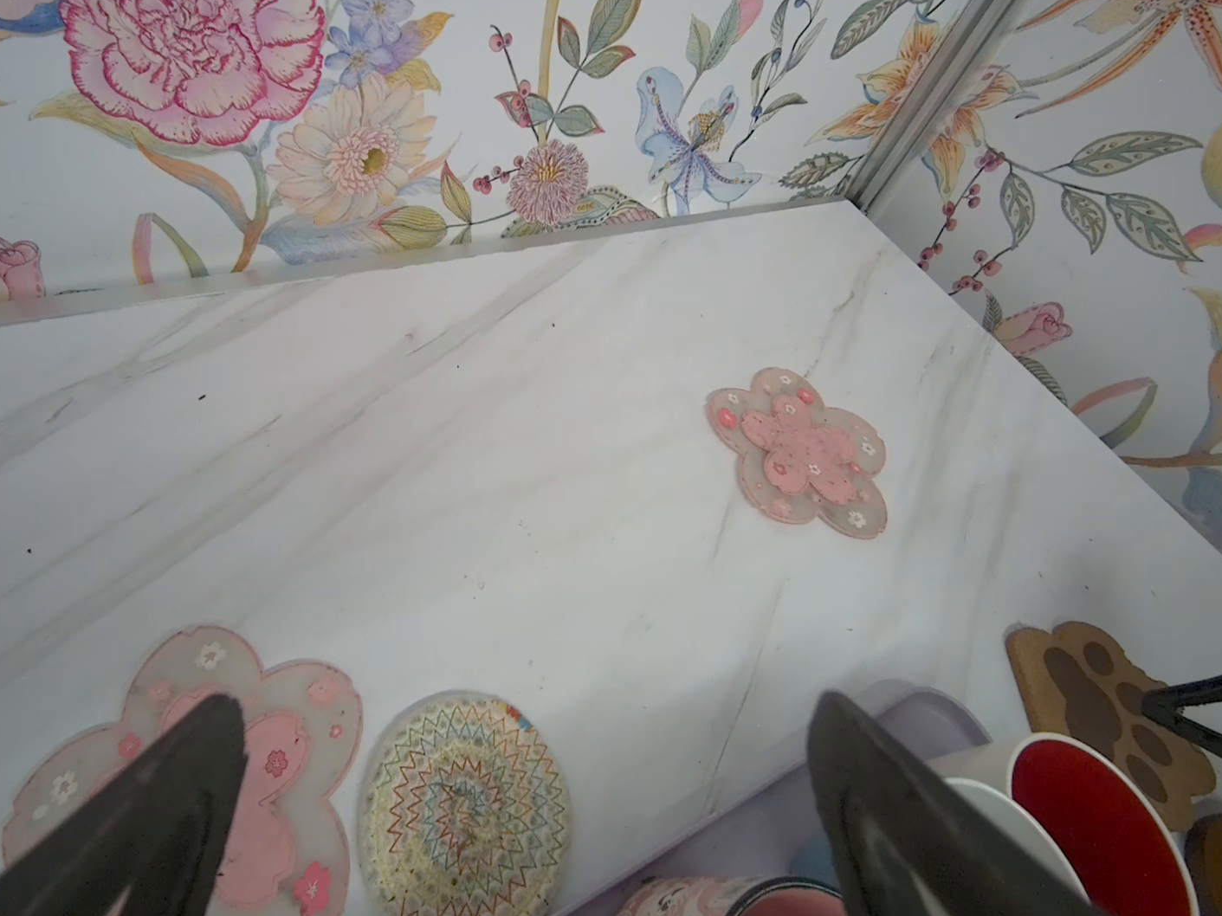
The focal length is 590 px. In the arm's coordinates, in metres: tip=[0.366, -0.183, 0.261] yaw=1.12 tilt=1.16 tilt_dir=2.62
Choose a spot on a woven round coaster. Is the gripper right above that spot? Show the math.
Woven round coaster: pixel (462, 832)
Spot straight below the gripper: (435, 857)
Error right in the image ≈ 0.012 m
Error up in the image ≈ 0.010 m
Image right, in the arm's axes = (cos(yaw), sin(yaw)) = (cos(1.12), sin(1.12)) = (0.436, 0.900)
Image up, in the arm's axes = (-sin(yaw), cos(yaw)) = (-0.900, 0.436)
Move = error right × image right + error up × image up = 0.012 × (0.436, 0.900) + 0.010 × (-0.900, 0.436) = (-0.004, 0.015) m
New position = tip + move = (0.366, -0.183) + (-0.004, 0.015) = (0.362, -0.168) m
Distance to move = √((-0.004)² + 0.015²) = 0.016 m
Lined up (within 0.02 m)? 0.016 < 0.02, so yes
